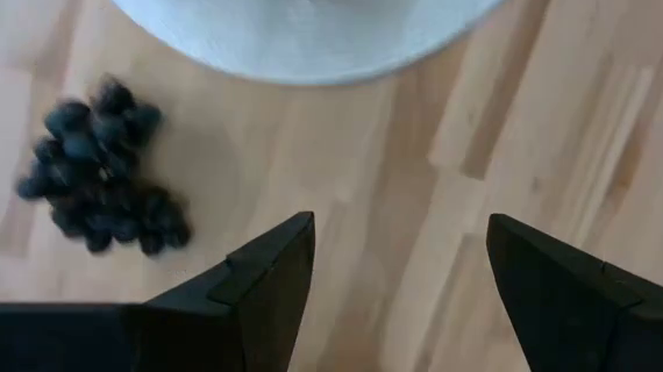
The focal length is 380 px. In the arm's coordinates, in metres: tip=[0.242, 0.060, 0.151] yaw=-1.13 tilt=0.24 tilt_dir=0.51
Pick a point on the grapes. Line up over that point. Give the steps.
Grapes: at (102, 169)
Where the gripper would land: (394, 167)
Offset right in the picture: about -0.180 m
Offset up in the picture: about 0.005 m
Picture right, in the arm's axes = (cos(yaw), sin(yaw)) = (cos(-1.13), sin(-1.13)) = (0.427, -0.904)
Picture up, in the arm's axes = (-sin(yaw), cos(yaw)) = (0.904, 0.427)
Move = offset right * picture right + offset up * picture up = -0.180 * (0.427, -0.904) + 0.005 * (0.904, 0.427) = (-0.072, 0.165) m
Goal = tip + move = (0.242, 0.060) + (-0.072, 0.165) = (0.170, 0.225) m
Distance to move = sqrt((-0.072)^2 + 0.165^2) = 0.180 m
Lined up before moving (within 0.02 m)? 0.180 >= 0.02, so no
